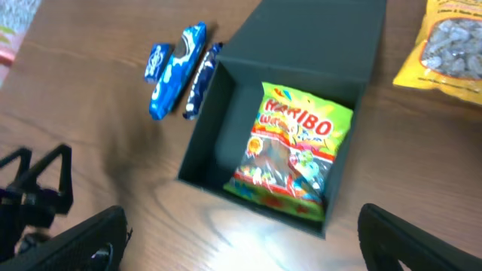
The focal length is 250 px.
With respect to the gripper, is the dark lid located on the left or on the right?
Going by the photo, right.
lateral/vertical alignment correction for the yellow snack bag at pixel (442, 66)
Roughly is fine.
You'd go 25 cm to the right and 2 cm up.
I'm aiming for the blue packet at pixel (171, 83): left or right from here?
For the blue packet at pixel (171, 83), it's left.
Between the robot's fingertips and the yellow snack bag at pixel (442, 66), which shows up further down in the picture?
The robot's fingertips are further down in the picture.
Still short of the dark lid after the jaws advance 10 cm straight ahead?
yep
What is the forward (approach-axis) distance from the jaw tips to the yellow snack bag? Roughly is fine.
Roughly 24 cm.
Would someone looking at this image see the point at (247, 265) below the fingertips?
Yep.
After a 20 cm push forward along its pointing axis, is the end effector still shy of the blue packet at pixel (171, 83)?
yep
